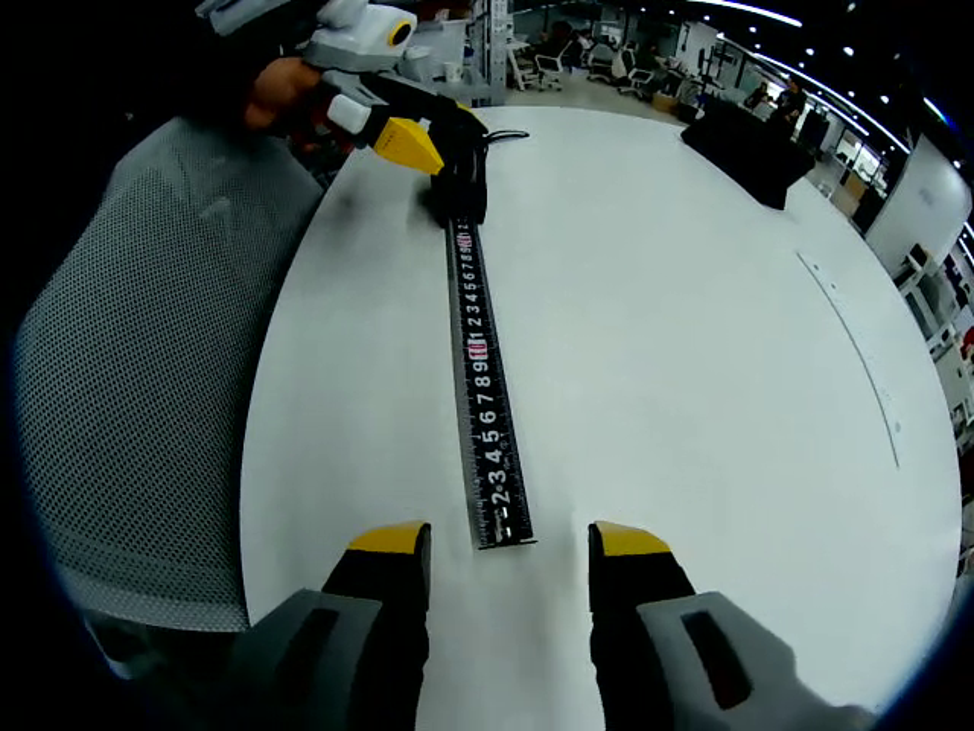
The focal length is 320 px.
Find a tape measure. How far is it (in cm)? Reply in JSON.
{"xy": [489, 445], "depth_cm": 14.8}
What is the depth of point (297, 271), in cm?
23.2
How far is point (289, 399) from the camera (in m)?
0.174
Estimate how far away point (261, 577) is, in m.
0.119
